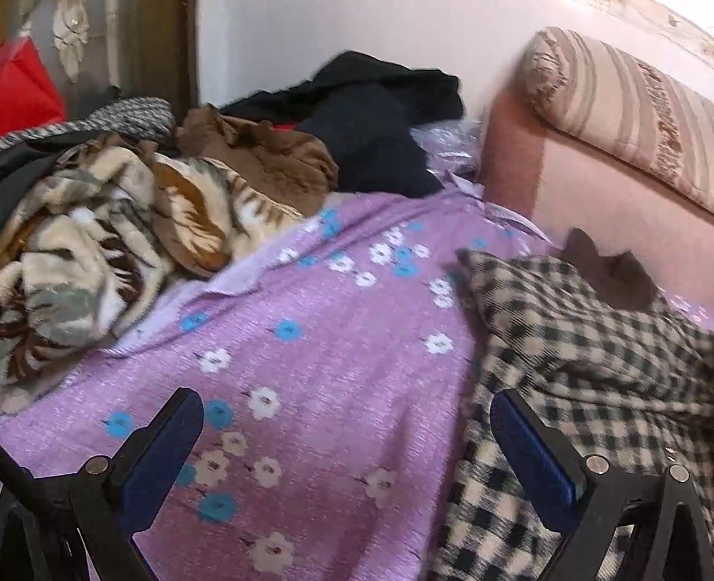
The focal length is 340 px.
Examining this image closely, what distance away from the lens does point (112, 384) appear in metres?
0.199

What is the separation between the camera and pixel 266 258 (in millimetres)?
312

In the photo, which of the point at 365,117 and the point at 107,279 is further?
the point at 365,117

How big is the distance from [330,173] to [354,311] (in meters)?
0.224

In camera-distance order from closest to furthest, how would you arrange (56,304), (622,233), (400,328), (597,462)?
1. (597,462)
2. (56,304)
3. (400,328)
4. (622,233)

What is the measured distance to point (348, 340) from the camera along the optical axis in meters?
0.270

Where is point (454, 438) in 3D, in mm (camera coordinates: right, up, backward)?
(66, -99, -207)

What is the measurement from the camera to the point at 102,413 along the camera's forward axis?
0.593ft

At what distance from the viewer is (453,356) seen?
267mm

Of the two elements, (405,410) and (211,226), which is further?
(211,226)

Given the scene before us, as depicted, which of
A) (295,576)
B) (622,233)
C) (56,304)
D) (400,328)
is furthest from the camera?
(622,233)

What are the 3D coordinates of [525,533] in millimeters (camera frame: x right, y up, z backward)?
(98, -138, -140)

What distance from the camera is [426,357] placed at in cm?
26.4

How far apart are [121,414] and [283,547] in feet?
0.472

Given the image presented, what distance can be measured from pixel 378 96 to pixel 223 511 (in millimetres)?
612

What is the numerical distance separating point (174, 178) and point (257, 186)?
0.410 feet

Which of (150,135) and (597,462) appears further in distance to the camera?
(150,135)

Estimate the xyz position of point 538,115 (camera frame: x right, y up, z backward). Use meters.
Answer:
(0.314, 0.301, -0.469)

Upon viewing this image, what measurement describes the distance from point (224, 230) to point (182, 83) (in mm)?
797

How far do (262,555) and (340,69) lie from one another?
0.761m

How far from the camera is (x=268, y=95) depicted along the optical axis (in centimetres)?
54.5

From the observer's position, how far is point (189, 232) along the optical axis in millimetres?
298

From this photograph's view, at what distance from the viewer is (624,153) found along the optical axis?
1.254 ft
